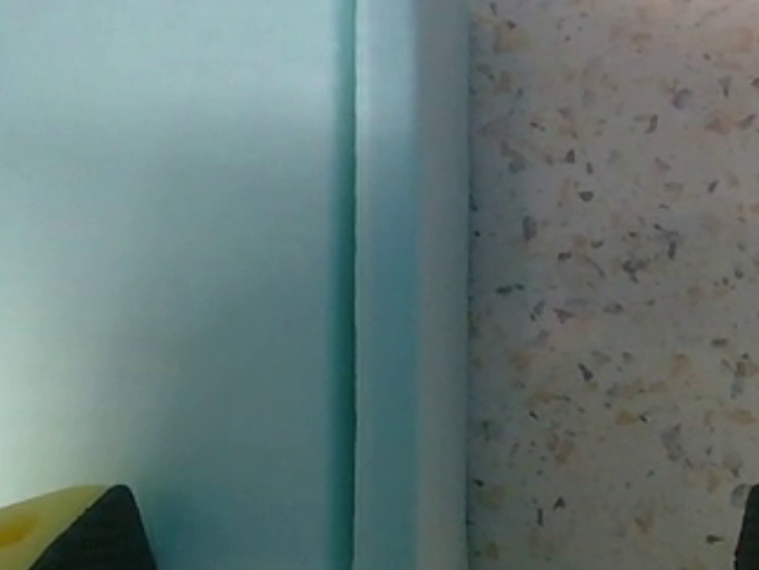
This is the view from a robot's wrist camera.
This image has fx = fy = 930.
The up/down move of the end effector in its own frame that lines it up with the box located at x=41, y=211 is 2.5 centimetres up.
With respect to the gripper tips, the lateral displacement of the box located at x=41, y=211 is 4.4 centimetres to the left.
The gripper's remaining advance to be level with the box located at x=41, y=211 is 2.2 centimetres.
